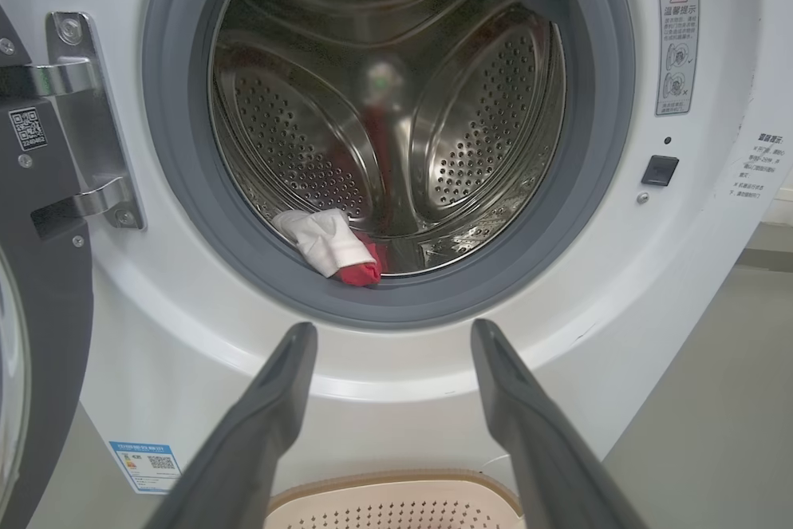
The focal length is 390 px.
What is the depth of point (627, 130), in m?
0.265
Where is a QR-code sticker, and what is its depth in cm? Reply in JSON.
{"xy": [27, 128], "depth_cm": 19.7}
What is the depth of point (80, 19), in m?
0.215
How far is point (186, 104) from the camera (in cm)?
24.8
